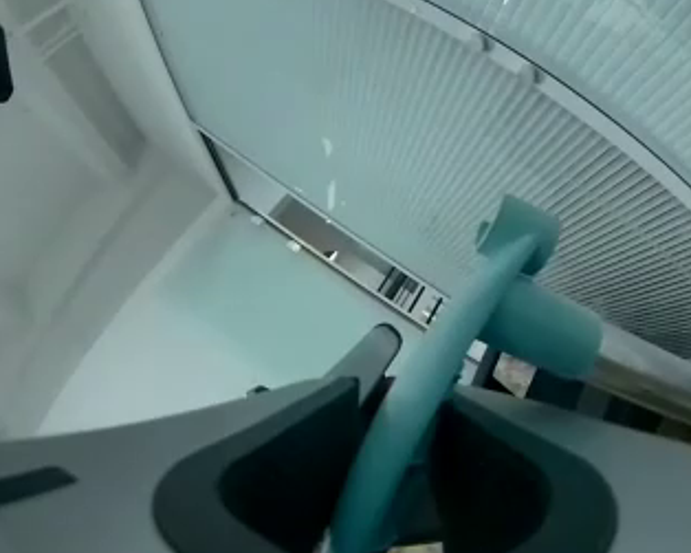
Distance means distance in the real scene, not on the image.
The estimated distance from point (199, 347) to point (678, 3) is 9 feet.
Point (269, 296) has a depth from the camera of 8 feet.
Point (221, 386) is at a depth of 7 feet.
